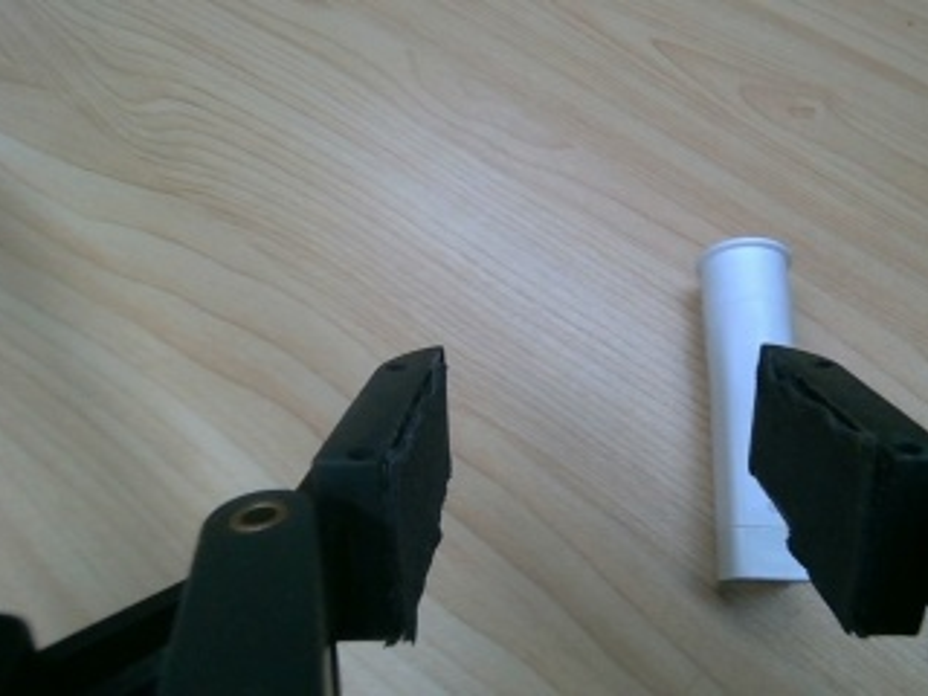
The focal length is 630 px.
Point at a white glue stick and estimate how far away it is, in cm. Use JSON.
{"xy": [740, 268], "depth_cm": 17.0}
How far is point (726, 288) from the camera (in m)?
0.170
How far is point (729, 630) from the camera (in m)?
0.156
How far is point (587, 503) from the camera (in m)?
0.169
